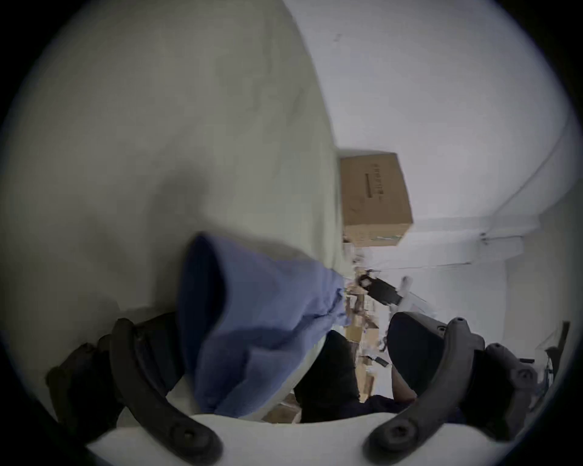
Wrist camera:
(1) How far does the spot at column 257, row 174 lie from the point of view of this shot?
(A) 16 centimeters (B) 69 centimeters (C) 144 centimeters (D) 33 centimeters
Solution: A
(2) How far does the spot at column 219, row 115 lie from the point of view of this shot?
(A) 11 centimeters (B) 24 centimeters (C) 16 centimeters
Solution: A
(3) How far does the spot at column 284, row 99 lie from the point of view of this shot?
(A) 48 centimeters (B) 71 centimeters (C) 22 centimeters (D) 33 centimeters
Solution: C
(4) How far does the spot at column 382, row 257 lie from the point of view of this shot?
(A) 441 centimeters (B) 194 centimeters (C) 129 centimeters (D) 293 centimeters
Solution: D
